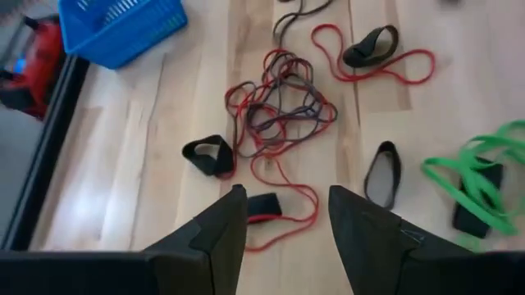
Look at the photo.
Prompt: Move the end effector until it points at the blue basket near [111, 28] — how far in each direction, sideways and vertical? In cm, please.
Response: left by 18.5, up by 8.3

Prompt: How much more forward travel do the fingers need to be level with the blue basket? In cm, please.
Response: 23.2

